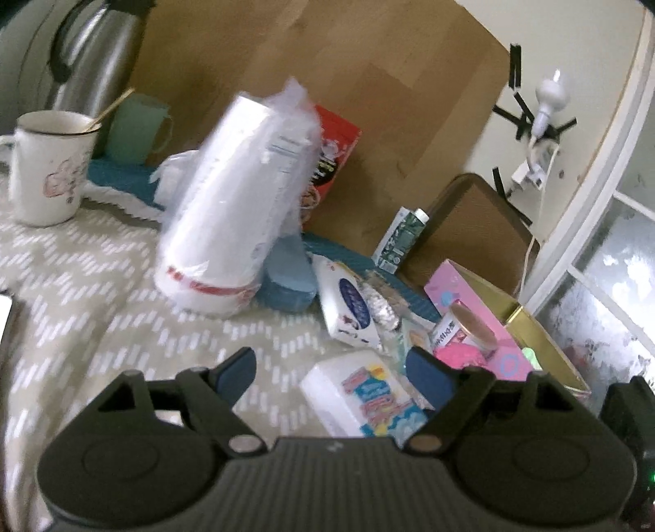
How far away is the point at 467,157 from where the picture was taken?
1.750 feet

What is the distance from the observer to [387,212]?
569 mm

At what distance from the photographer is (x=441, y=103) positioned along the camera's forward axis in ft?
1.526

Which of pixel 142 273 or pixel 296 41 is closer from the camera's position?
pixel 142 273

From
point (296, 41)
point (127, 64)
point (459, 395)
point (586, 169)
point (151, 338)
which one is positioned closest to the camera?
point (459, 395)

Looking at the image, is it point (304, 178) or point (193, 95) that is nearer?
point (304, 178)

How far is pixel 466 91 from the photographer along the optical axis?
0.457 m

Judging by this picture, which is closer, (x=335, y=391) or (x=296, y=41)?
(x=335, y=391)

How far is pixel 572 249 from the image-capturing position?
0.659 metres

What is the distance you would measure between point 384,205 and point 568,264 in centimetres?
57.6

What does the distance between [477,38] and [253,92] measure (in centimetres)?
43.5

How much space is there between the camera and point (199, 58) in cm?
35.6

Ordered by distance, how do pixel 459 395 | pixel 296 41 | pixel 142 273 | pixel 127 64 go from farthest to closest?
pixel 296 41
pixel 127 64
pixel 142 273
pixel 459 395

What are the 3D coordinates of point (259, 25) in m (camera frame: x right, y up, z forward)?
(-0.121, 0.401, 0.345)

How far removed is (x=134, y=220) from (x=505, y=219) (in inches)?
27.12

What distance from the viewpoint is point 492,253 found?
63.5 centimetres

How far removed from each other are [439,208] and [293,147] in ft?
1.527

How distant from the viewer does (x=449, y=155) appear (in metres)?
0.526

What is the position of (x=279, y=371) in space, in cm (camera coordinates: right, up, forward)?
(-3.9, -6.6, 20.3)

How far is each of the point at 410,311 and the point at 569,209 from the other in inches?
25.39

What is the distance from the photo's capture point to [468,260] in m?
0.635

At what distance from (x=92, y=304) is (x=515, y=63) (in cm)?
75.7

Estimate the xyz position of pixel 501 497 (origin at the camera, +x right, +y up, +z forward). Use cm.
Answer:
(3.0, -4.0, 3.8)
